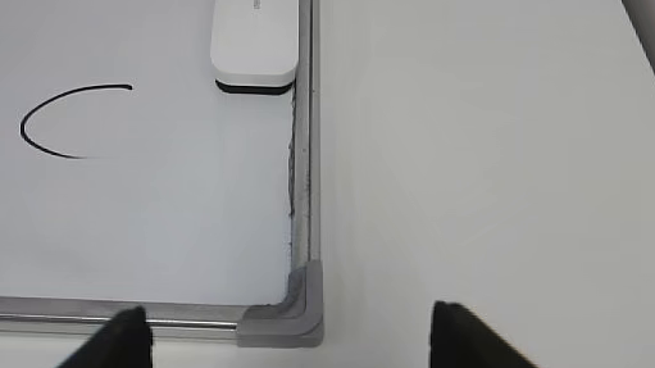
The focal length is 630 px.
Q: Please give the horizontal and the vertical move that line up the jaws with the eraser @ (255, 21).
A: Left 1.7cm; up 1.4cm.
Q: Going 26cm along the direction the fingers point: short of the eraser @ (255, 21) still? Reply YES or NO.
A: YES.
